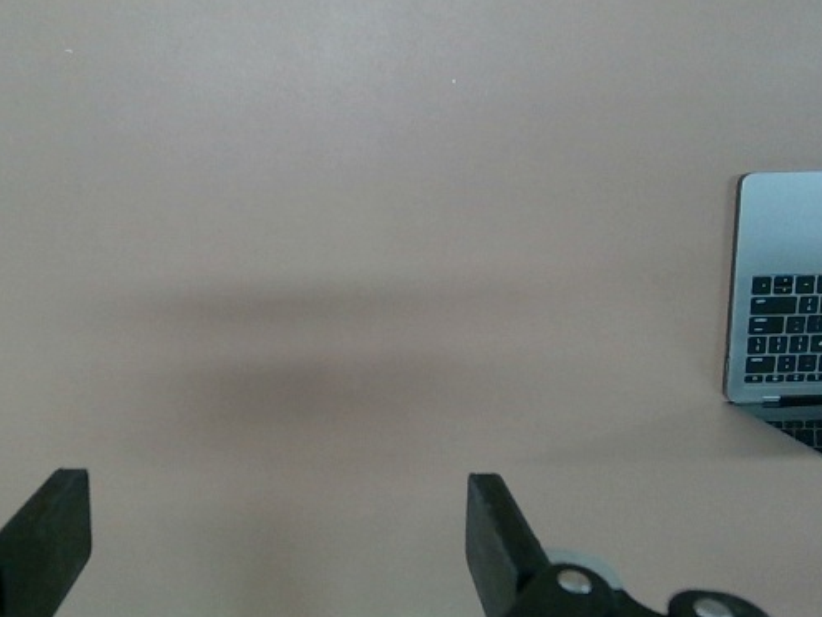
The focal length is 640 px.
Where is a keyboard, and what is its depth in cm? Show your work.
Position in the image: (797, 322)
Opposite edges: (795, 276), (795, 382)
Size in the image = 382 - 276 = 106 px
Real size ≈ 9.9 cm
Distance from the camera = focal length × real size / size in the image = 640 × 9.9 / 106 = 59.8 cm
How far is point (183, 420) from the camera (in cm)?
59.7
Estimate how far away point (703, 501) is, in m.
0.604
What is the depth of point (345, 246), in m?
0.570
